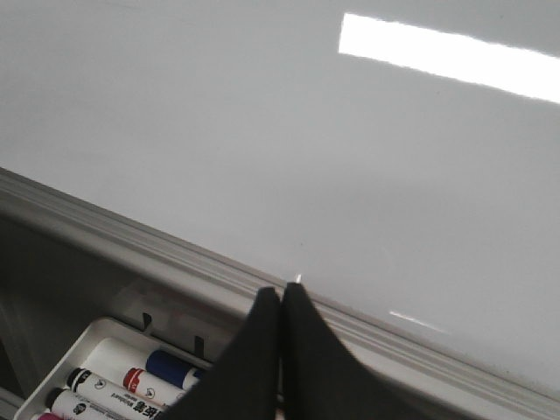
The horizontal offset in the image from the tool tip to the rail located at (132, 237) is 68 mm to the left.
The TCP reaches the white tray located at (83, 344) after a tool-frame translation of 133 mm to the left, 120 mm down and 141 mm forward.
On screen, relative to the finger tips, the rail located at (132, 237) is higher.
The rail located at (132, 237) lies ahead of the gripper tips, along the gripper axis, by 79 mm.
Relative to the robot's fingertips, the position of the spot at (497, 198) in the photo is higher.
